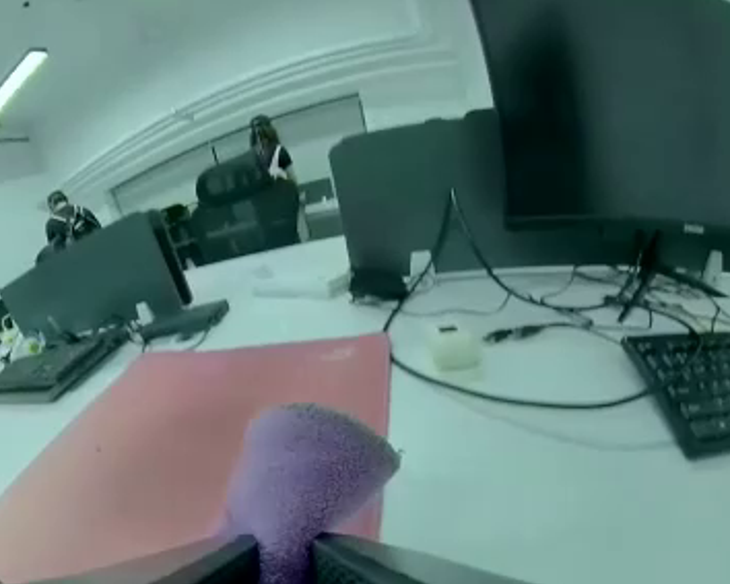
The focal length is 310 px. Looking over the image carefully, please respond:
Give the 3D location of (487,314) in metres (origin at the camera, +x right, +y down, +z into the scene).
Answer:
(0.168, 0.026, 0.435)

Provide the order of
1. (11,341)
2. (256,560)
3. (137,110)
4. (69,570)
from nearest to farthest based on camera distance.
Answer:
(256,560) < (69,570) < (11,341) < (137,110)

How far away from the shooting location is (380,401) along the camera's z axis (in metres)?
0.29

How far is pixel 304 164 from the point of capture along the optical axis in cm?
357.0

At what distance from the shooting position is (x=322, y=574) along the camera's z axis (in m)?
0.07

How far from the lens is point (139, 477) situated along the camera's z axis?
0.679ft

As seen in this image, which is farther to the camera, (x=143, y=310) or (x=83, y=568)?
(x=143, y=310)

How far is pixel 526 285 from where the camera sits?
0.51m

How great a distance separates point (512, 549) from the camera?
0.475 feet

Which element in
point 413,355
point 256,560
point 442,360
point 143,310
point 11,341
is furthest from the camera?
point 11,341

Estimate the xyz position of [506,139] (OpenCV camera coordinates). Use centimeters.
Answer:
(17.2, -18.6, 37.8)

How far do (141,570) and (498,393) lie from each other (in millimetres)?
301

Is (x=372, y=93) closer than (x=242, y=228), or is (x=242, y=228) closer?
(x=242, y=228)

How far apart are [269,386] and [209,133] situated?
3.95m

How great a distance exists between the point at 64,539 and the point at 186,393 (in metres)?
0.22

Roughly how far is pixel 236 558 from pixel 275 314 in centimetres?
50.4

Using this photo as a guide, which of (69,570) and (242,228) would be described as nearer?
(69,570)

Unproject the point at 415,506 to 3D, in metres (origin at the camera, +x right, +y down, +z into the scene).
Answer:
(0.041, 0.140, 0.180)

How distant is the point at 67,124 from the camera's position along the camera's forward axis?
9.680 ft

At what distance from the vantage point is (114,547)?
0.445 feet

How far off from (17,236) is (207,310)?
4.67 m

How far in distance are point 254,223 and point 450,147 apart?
0.98 meters

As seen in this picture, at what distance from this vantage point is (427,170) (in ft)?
1.63
